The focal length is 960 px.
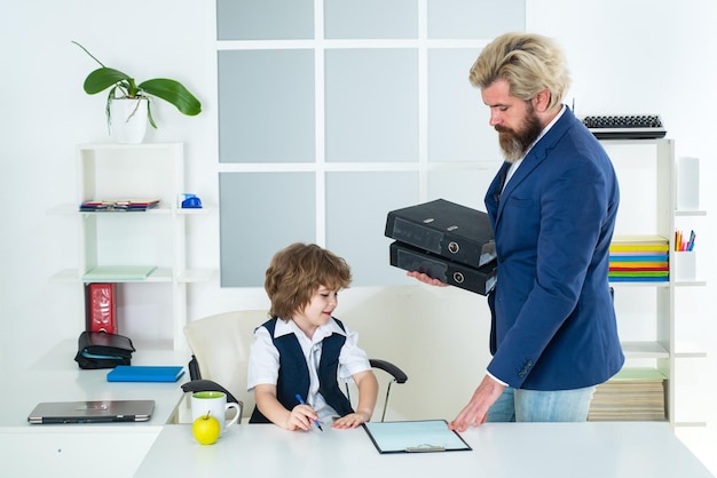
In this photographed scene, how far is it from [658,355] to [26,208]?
2.71 meters

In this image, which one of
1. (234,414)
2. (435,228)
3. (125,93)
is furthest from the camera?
(125,93)

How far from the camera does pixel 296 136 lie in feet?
13.3

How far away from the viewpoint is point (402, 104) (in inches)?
160

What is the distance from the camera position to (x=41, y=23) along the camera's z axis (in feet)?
13.0

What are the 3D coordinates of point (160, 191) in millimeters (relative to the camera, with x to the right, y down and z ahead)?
(-836, -201, 4047)

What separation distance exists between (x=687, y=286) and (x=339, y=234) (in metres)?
1.50

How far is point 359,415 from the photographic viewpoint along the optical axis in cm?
253

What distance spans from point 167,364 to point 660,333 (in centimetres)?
206

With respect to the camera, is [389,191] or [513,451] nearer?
[513,451]

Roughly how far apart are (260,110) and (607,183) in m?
2.03

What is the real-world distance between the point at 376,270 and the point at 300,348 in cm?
125

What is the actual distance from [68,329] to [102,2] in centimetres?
140

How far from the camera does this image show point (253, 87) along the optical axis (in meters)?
4.02

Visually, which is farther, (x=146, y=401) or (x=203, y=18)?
(x=203, y=18)

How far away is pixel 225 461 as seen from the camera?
2.22 metres

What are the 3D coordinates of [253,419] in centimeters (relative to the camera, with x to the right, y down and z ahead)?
(-32, 55, 294)

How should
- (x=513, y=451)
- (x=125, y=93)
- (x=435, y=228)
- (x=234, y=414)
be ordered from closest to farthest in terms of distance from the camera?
(x=513, y=451), (x=435, y=228), (x=234, y=414), (x=125, y=93)

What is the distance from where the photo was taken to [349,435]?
95.1 inches

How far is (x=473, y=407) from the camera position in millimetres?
2406

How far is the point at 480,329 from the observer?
412 centimetres

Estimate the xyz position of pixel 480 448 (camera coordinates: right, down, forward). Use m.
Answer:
(0.29, 0.51, 2.30)

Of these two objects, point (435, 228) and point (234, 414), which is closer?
point (435, 228)
